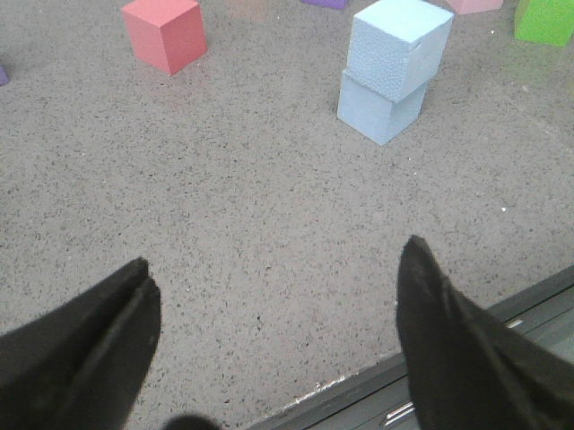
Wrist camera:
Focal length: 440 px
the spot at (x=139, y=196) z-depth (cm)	39.4
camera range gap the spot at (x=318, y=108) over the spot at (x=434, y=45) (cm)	9.5
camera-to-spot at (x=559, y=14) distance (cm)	51.8
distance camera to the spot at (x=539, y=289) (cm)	35.9
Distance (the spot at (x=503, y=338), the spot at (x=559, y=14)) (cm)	57.3
